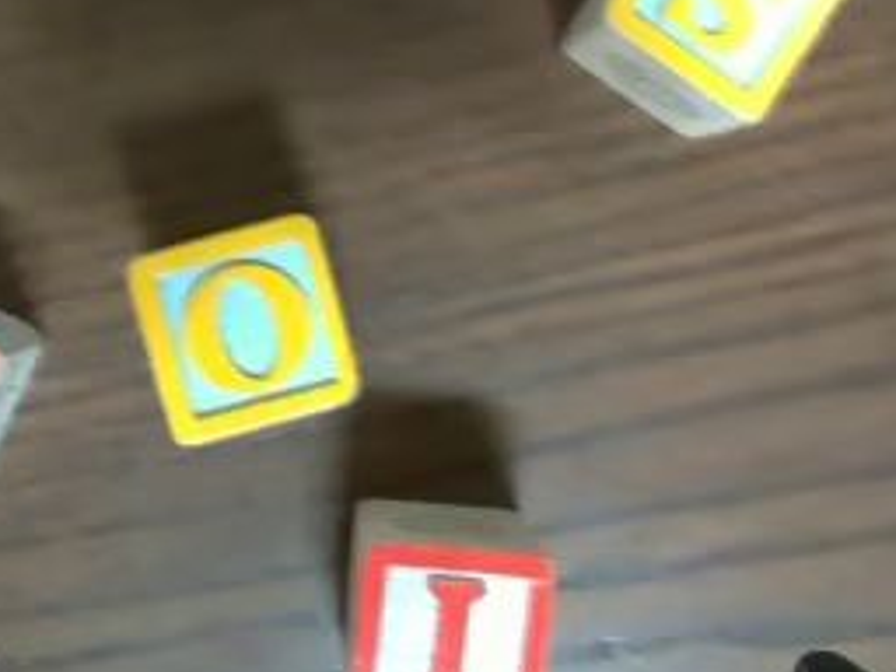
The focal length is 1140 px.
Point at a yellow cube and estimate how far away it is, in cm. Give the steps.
Pixel: (236, 295)
Endpoints: (219, 237), (270, 426)
Size in pixels = √((270 − 219)² + (426 − 237)²) = 196 px
Physical size ≈ 3.0 cm
Distance from the camera = focal length × physical size / size in pixels = 1140 × 3.0 / 196 = 17.4 cm
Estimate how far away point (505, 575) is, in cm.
17.7
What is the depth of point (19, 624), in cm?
20.3
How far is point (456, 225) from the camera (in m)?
0.20
